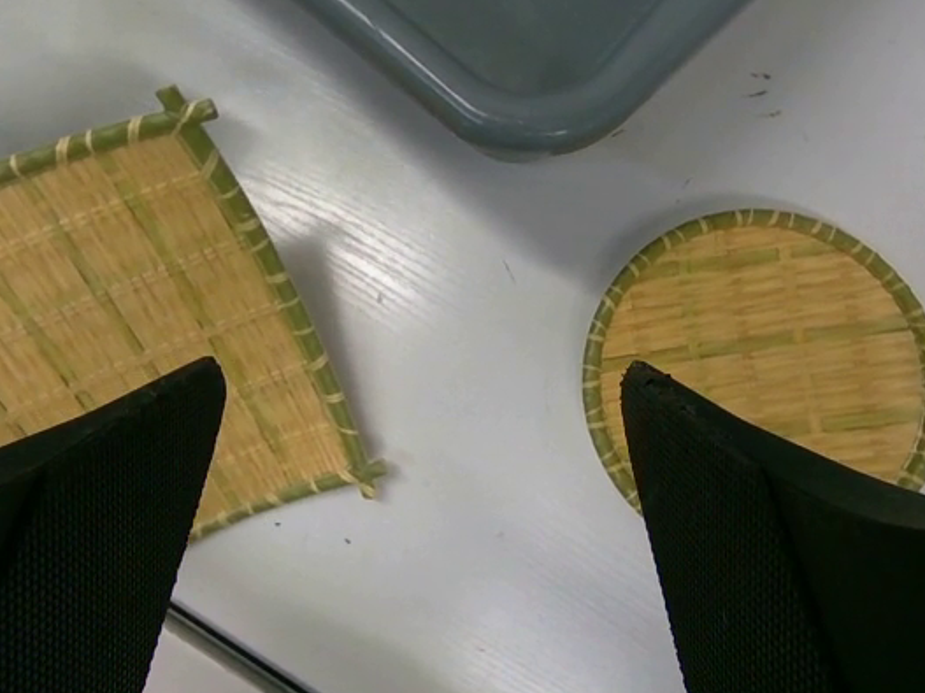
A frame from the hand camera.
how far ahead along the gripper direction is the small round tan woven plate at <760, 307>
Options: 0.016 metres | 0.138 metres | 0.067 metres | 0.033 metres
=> 0.138 metres
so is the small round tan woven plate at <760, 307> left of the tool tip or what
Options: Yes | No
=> No
